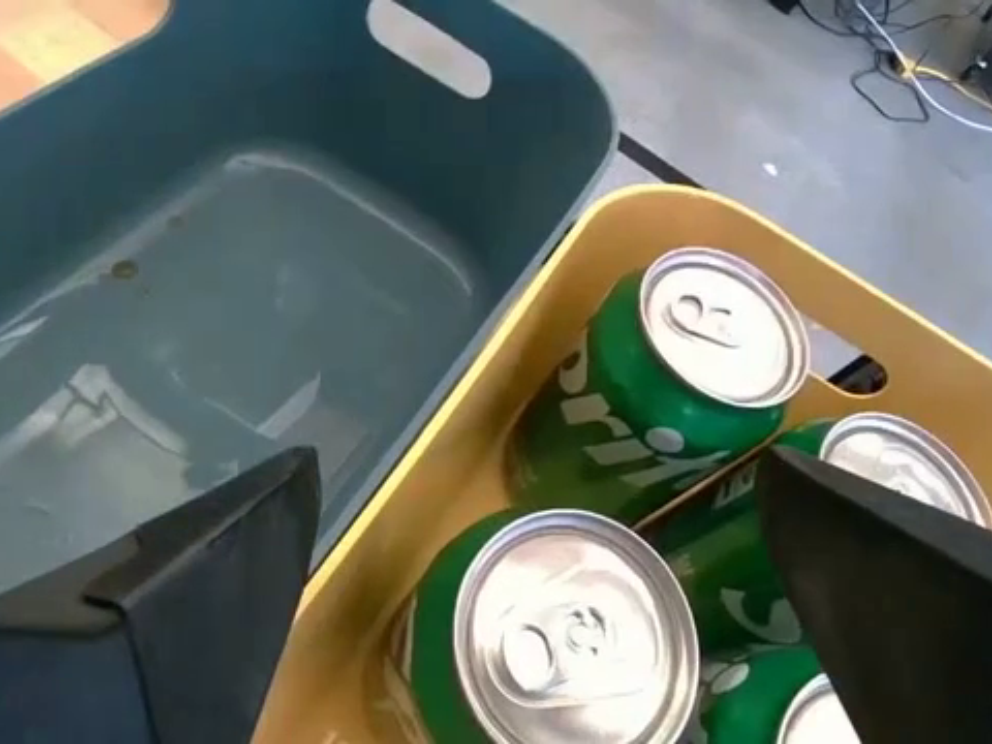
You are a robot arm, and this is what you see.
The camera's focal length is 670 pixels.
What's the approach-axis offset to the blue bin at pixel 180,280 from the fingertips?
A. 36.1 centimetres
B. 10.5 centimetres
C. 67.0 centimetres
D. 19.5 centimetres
D.

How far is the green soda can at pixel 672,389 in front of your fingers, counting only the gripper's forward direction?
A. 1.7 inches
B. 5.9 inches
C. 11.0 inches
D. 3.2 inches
D.

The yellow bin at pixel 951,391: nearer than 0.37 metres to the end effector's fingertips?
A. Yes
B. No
A.

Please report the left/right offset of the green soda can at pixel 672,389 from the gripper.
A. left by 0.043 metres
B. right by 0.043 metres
B.

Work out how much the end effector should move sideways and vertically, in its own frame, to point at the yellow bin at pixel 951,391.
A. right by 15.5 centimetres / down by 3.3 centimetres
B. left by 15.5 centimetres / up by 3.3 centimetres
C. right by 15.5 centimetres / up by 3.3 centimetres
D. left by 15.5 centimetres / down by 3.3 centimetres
A.

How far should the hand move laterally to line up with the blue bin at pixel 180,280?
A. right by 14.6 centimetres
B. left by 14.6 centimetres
B.

